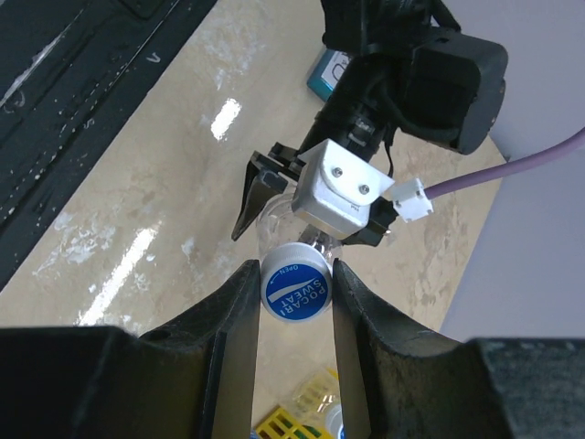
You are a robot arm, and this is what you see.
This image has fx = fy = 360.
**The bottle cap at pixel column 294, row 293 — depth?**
Looks like 13.6 centimeters.

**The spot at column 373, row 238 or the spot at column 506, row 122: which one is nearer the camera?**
The closer one is the spot at column 373, row 238.

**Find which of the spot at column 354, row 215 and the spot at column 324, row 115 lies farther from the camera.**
The spot at column 324, row 115 is further away.

